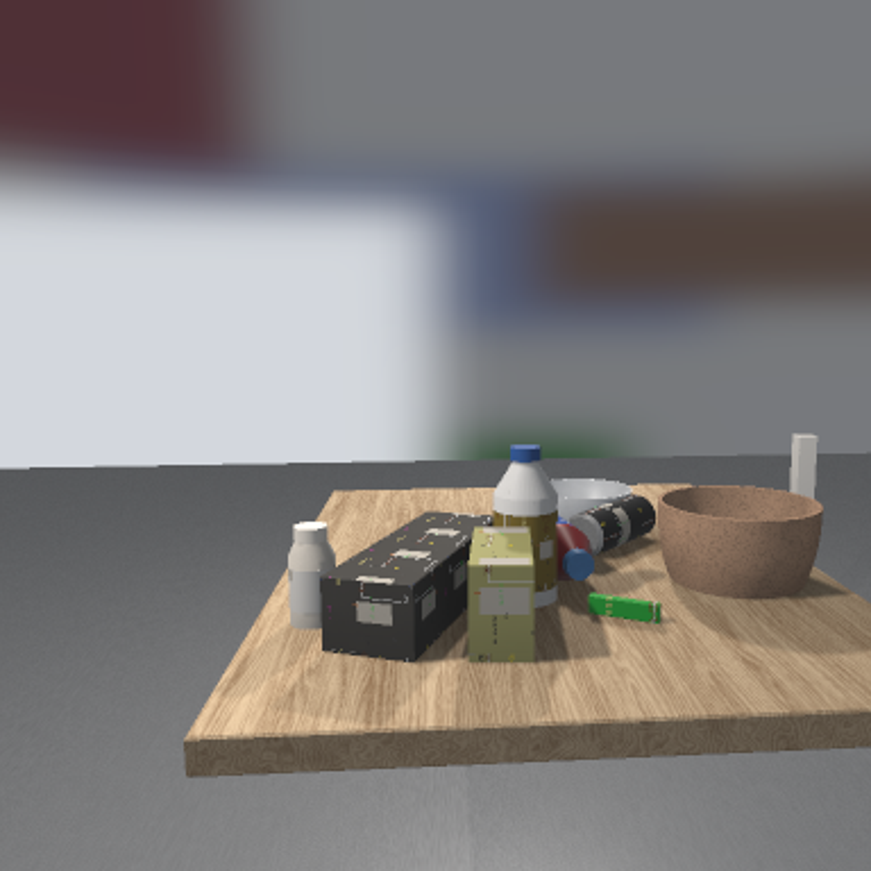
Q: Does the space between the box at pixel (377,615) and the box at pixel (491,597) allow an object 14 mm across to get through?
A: no
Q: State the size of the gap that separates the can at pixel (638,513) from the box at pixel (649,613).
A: 157 mm
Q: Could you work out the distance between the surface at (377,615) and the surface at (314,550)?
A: 103 mm
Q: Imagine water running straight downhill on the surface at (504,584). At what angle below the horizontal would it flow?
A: 90 degrees
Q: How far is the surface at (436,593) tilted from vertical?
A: 0 degrees
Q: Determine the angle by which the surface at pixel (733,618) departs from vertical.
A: 90 degrees
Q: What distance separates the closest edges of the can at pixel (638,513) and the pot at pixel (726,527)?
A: 60 mm
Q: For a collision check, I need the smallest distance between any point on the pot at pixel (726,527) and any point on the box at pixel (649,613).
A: 87 mm
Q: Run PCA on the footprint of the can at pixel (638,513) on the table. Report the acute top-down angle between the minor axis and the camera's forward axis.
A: 47 degrees
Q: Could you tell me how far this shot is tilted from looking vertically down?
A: 82 degrees
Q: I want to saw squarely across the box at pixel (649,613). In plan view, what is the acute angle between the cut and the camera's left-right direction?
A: 61 degrees
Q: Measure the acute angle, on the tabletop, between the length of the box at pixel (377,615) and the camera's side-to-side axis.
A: 69 degrees
